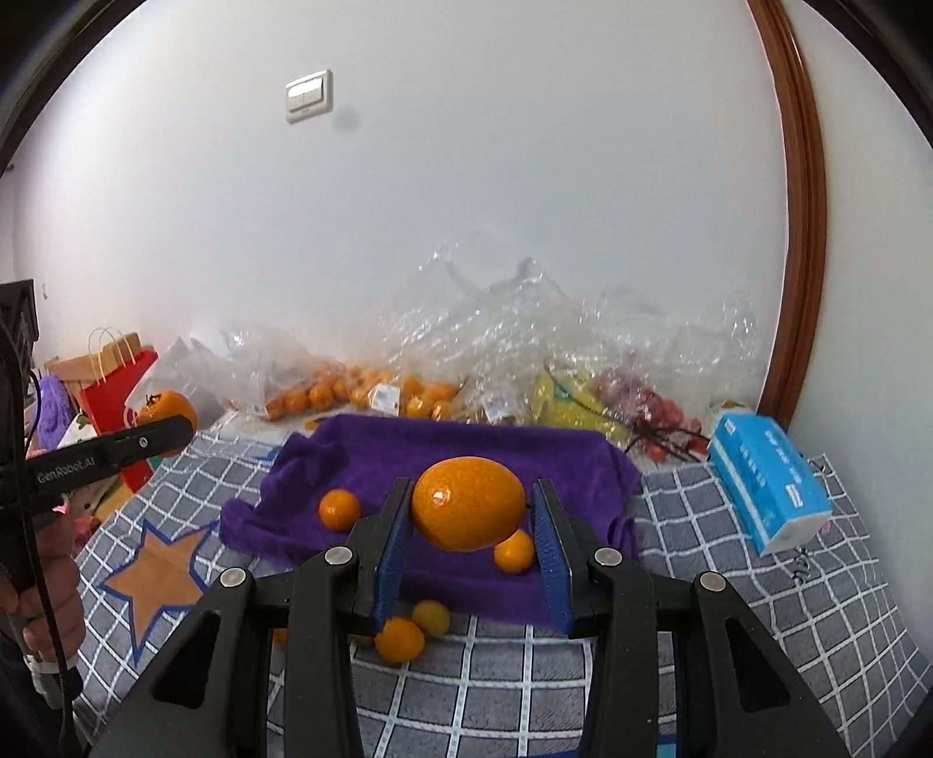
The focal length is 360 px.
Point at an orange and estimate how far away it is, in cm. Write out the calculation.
Position in the image: (467, 504)
Endpoints: (411, 504), (525, 504)
Size in the image = 525 - 411 = 114 px
True size ~ 3.5 cm
Distance = focal length * true size / size in the image = 360 * 3.5 / 114 = 11.1 cm
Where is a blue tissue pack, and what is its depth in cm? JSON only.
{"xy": [753, 451], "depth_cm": 27.5}
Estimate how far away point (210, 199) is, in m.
0.470
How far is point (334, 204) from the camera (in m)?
0.467
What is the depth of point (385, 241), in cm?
48.8
